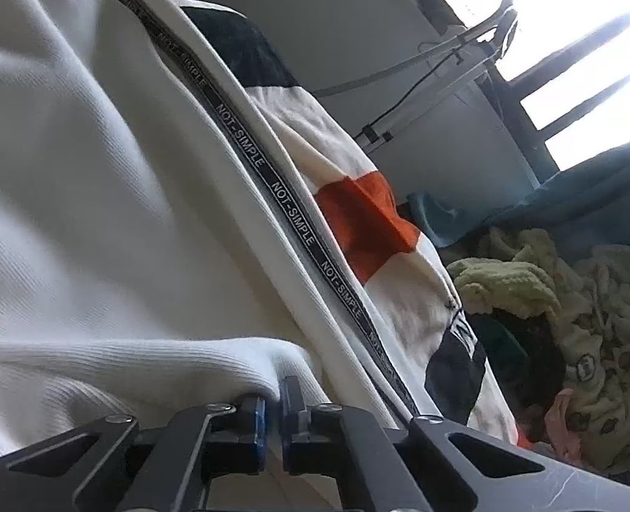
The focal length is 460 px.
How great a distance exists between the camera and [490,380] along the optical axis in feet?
1.999

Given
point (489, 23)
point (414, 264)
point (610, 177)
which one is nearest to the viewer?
point (414, 264)

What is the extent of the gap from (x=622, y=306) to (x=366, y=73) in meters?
1.262

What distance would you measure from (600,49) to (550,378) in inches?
51.95

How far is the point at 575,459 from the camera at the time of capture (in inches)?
49.32

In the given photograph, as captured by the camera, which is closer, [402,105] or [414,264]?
[414,264]

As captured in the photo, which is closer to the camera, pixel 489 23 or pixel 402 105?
pixel 489 23

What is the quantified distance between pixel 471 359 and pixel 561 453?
1047 mm

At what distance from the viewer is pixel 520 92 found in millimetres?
1630

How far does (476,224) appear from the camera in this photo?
5.223 feet

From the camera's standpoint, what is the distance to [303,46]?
157.2 centimetres

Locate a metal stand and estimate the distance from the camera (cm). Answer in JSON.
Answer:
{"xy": [448, 90], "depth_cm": 150.9}

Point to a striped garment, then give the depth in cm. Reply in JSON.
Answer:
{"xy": [370, 226], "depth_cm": 46.5}

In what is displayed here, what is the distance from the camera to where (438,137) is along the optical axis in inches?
63.52

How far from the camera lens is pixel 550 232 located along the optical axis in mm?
1557

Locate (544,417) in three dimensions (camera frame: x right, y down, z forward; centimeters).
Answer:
(76.8, 51.9, 130.6)

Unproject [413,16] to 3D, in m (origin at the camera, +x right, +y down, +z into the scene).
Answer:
(0.370, -0.875, 1.481)

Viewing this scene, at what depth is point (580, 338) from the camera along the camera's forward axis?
1.362m

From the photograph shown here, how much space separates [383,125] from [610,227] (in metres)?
0.966
